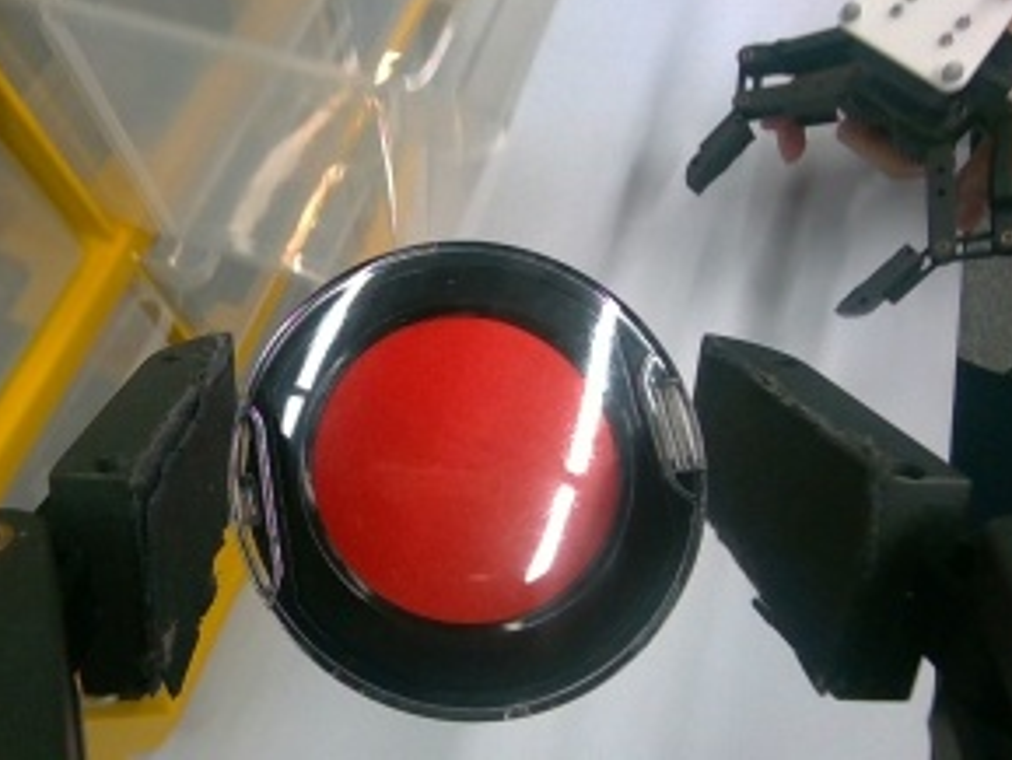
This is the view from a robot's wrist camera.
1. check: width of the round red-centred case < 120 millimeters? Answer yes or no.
Yes.
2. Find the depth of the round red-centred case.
86 millimeters.
